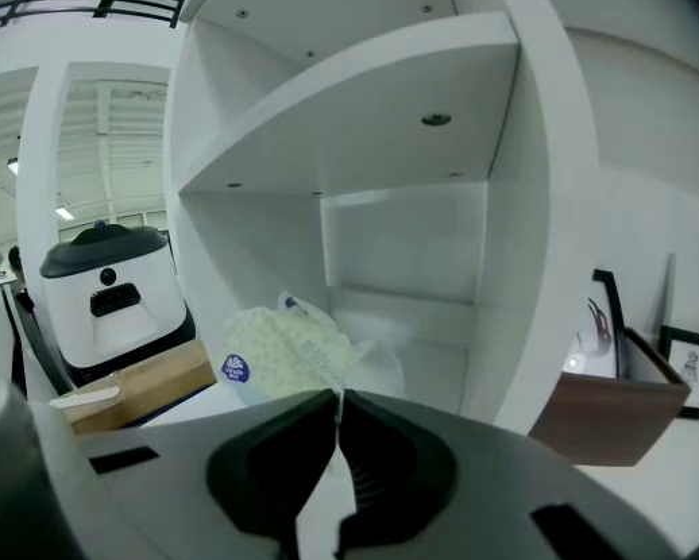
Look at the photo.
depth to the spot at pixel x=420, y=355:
26.0 cm
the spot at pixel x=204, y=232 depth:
18.8 cm
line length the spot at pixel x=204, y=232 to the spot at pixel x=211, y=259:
3.0 cm
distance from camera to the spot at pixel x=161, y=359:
39.3 cm
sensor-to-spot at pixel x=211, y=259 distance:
19.8 cm
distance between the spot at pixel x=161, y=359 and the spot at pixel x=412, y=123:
67.3 cm
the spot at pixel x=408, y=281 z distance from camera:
31.5 cm
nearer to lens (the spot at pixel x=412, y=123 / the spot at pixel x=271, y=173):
the spot at pixel x=412, y=123
